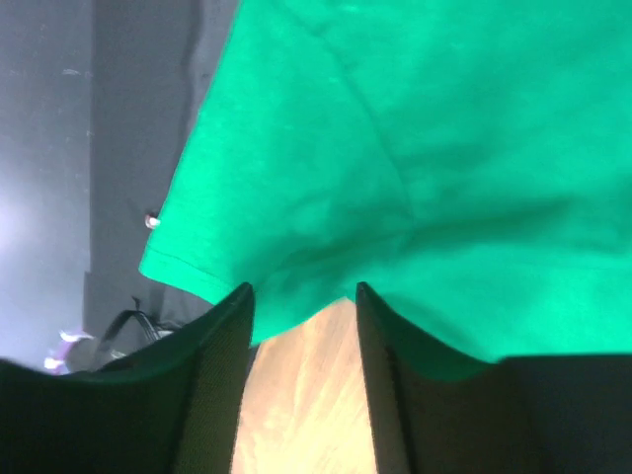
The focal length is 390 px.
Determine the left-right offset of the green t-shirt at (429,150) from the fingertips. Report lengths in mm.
My estimate is 55 mm right.
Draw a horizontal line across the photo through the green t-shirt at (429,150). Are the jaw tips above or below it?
The jaw tips appear below the green t-shirt at (429,150) in the photo.
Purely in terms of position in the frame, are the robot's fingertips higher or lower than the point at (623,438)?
In the frame, the robot's fingertips appear higher than the point at (623,438).
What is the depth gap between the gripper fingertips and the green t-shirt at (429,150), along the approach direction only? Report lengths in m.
The green t-shirt at (429,150) is 0.057 m ahead.
